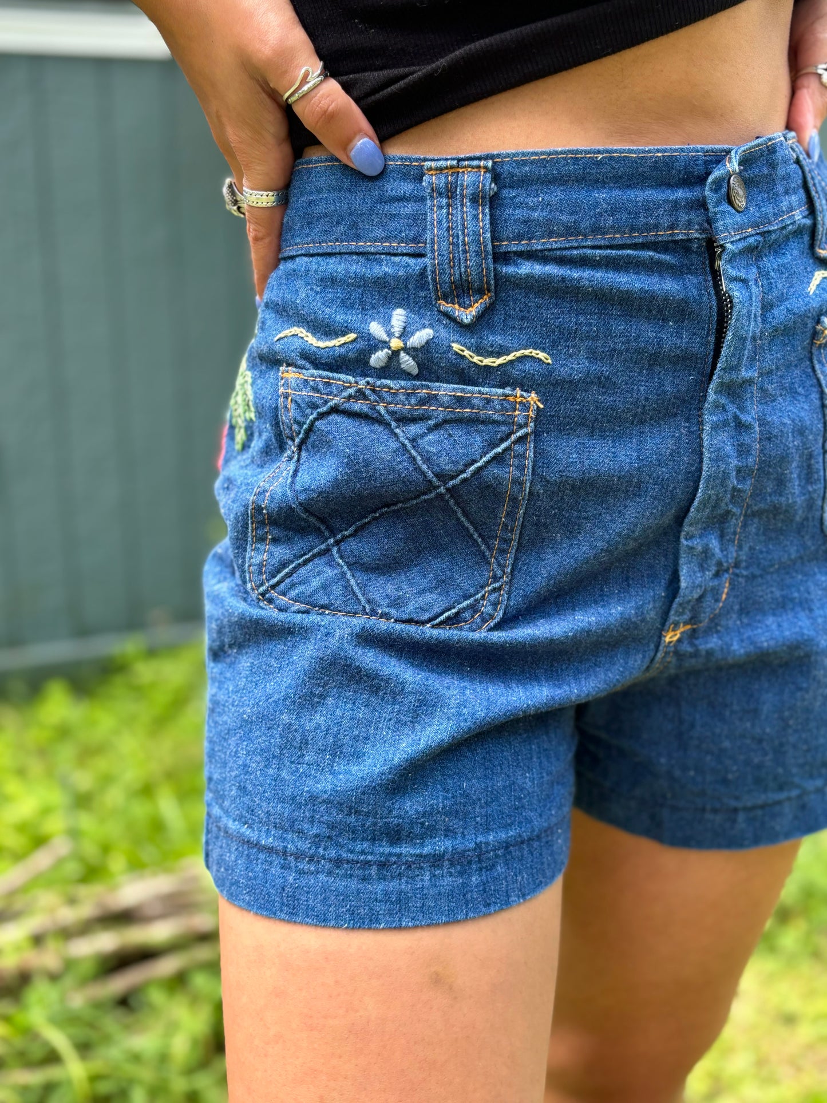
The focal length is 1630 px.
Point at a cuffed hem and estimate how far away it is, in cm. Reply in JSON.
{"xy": [379, 882], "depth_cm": 83.8}
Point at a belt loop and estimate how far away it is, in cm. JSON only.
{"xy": [460, 237], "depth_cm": 83.8}
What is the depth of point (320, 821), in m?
0.841
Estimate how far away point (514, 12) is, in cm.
85.6
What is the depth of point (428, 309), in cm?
84.6
